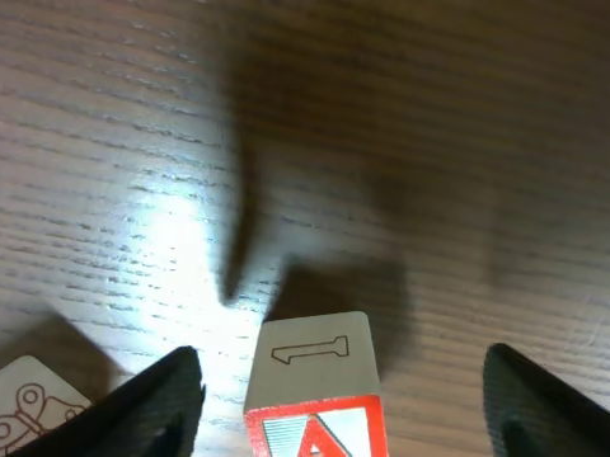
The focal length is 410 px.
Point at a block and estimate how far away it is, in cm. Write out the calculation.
Pixel: (313, 406)
Endpoints: (247, 396), (379, 383)
Span in pixels = √((379 − 247)² + (396 − 383)²) = 133 px
Actual span ≈ 2.9 cm
Depth = focal length × actual span ÷ span in pixels = 410 × 2.9 ÷ 133 = 8.9 cm
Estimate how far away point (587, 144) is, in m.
0.096
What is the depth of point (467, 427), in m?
0.131
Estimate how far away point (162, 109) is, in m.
0.089
